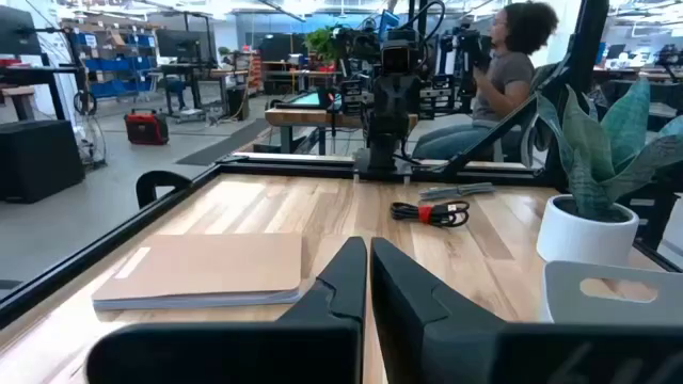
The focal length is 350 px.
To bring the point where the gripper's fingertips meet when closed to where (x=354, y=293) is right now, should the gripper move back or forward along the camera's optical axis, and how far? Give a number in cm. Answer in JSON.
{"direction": "back", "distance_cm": 4.0}

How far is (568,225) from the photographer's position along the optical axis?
42.4 centimetres

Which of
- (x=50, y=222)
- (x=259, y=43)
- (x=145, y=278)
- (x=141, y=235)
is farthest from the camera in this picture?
(x=259, y=43)

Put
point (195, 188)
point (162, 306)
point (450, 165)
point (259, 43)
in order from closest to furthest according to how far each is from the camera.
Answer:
1. point (162, 306)
2. point (195, 188)
3. point (450, 165)
4. point (259, 43)

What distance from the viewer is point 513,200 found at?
2.171 feet

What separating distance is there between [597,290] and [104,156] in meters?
4.548

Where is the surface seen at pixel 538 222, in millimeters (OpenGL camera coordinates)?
(323, -46, -571)

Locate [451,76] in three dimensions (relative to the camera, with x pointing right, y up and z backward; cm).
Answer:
(17.4, 19.1, -55.4)

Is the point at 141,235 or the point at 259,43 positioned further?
the point at 259,43

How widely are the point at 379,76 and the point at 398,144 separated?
20.5 centimetres

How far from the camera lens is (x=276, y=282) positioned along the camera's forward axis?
0.399 m

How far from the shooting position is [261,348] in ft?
0.115

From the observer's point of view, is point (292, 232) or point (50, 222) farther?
point (50, 222)

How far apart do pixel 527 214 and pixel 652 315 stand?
1.040 ft

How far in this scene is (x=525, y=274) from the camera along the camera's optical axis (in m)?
0.430

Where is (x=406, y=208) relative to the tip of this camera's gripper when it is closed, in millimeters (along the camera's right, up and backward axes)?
(95, -4, -474)

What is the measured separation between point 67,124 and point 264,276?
139.04 inches

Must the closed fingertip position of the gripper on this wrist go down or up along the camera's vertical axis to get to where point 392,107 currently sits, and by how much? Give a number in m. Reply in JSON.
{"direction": "up", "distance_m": 0.176}

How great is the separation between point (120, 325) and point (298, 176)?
0.491 meters

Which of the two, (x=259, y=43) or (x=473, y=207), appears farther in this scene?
(x=259, y=43)

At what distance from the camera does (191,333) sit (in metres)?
0.036

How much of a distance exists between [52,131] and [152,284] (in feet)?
10.995

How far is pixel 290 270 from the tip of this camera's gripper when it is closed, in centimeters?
33.0

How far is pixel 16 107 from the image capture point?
3220 millimetres

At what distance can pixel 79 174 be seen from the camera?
10.262ft

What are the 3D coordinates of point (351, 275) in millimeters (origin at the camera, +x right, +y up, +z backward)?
(2, -18, -77)

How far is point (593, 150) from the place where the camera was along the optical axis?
0.394 metres
